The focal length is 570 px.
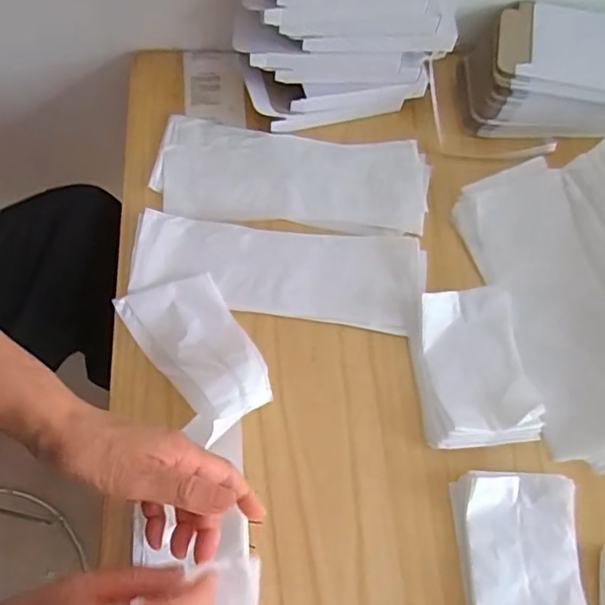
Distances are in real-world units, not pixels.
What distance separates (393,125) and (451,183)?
81mm

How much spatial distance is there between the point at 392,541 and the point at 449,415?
0.11 metres

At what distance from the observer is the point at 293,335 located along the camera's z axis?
19.25 inches

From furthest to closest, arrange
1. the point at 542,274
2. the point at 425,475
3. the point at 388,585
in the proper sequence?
the point at 542,274
the point at 425,475
the point at 388,585

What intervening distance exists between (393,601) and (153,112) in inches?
19.17

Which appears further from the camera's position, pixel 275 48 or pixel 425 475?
pixel 275 48

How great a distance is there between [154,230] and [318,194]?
15.7cm

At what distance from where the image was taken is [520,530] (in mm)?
424

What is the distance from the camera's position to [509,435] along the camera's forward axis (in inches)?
17.75

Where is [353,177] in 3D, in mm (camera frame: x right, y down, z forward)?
(45, -115, 559)

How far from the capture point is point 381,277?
1.680 ft

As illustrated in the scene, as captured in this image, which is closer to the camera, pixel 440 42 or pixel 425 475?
pixel 425 475

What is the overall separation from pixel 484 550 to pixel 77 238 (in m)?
0.47

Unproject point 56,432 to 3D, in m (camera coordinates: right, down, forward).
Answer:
(-0.139, 0.074, 0.303)

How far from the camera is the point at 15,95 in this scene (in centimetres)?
62.7

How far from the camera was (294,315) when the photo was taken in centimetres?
49.5

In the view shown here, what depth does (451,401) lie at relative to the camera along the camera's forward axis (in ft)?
1.52

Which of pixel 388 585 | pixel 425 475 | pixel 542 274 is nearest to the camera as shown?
pixel 388 585

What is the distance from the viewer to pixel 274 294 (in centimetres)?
50.0

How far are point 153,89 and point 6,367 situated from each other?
36.7cm

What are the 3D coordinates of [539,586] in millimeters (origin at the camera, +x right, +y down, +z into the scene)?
(169, 206, 404)

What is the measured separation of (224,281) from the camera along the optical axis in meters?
0.50

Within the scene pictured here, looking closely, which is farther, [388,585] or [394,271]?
[394,271]
